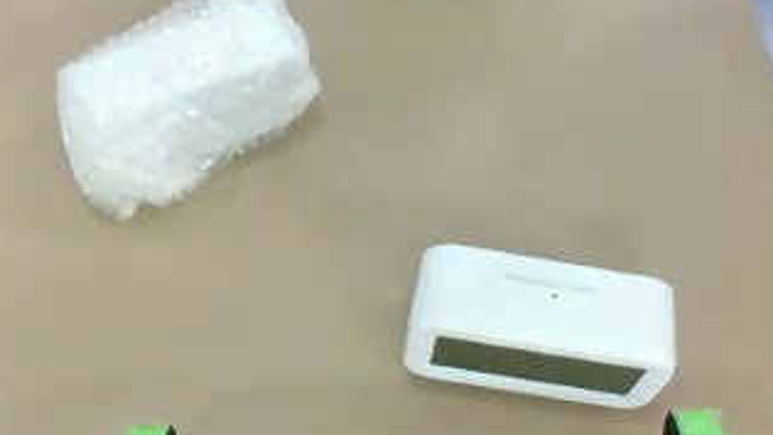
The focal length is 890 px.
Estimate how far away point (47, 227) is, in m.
0.515
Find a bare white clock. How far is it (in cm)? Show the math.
Pixel: (543, 325)
Endpoints: (413, 307), (677, 349)
Size in the image = √((677 − 413)² + (349 − 307)²) = 267 px
Actual size ≈ 13.4 cm
Distance from the camera = focal length × actual size ÷ size in the image = 890 × 13.4 ÷ 267 = 44.7 cm
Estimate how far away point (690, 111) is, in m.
0.592
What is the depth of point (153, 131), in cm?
47.3
